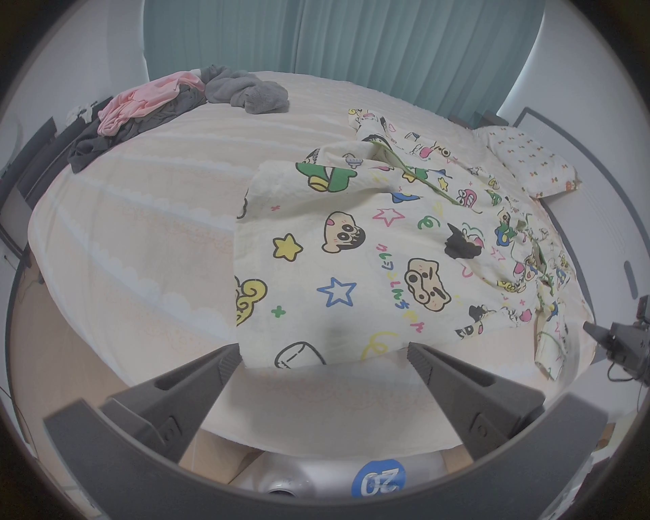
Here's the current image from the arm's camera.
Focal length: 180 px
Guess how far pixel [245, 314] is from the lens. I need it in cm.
~10.0 cm

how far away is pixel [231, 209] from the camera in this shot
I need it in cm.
~14.3 cm

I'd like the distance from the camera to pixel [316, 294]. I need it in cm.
~11.6 cm

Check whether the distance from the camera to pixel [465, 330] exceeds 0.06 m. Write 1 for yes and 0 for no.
1

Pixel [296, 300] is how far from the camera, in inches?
~4.4 in

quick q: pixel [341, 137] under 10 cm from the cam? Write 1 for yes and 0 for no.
0

